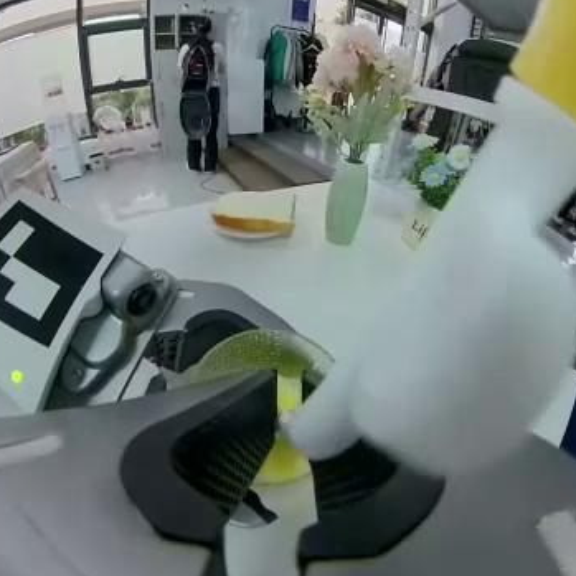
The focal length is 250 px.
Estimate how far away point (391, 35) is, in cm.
356.0
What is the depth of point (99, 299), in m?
0.10
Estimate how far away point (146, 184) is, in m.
2.47
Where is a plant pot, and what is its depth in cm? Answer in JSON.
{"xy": [349, 188], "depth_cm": 32.8}
